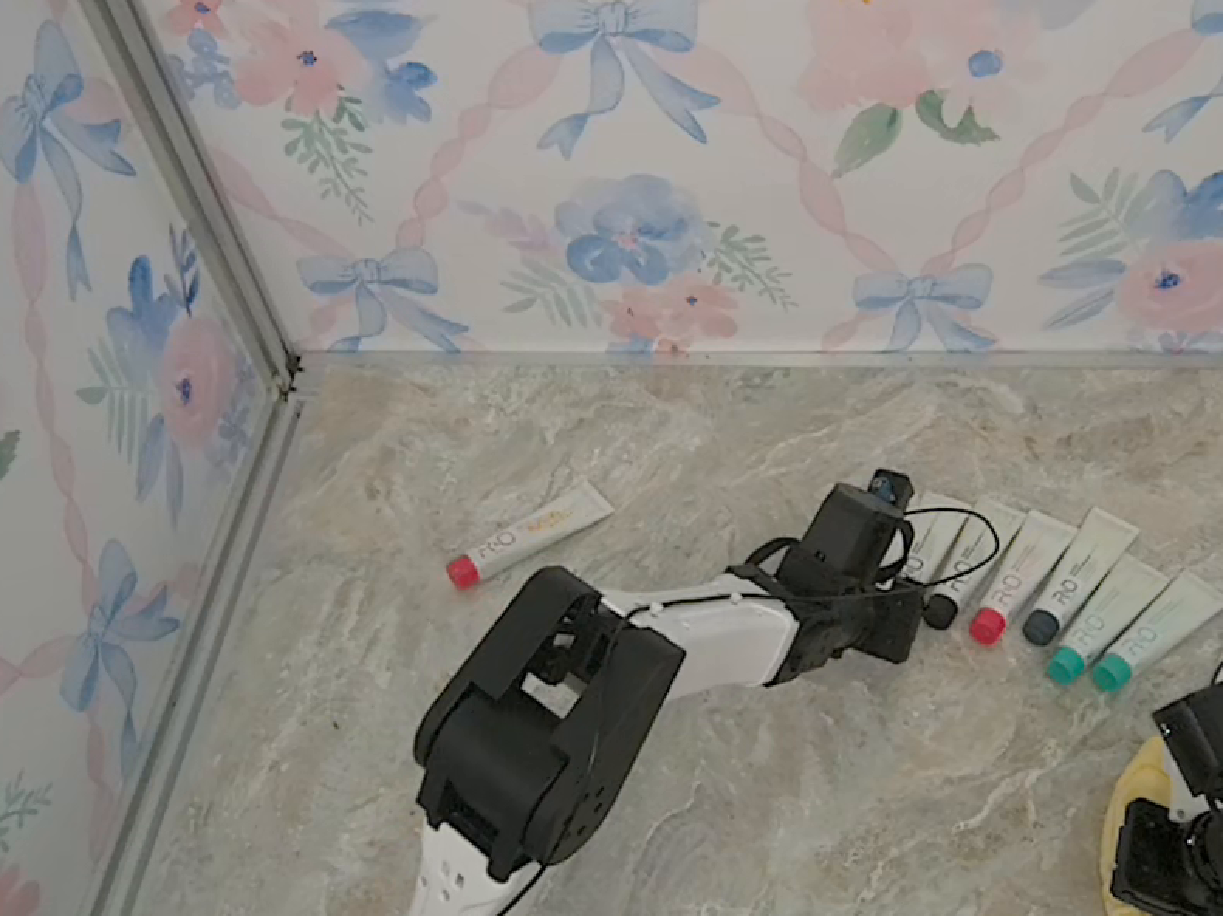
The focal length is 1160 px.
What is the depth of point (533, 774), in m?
0.56
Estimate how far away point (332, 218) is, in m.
1.12
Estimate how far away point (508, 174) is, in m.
1.09
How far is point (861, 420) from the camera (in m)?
1.19
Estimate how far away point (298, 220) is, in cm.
112.8
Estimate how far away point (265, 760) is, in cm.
95.1
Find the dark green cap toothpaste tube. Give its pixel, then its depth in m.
(1104, 536), 1.090 m
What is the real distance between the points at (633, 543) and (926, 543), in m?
0.27
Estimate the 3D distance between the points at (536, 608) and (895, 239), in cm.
67.3
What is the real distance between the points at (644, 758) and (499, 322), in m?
0.77
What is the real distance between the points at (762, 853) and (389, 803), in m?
0.30
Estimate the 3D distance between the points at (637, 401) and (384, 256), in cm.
29.1
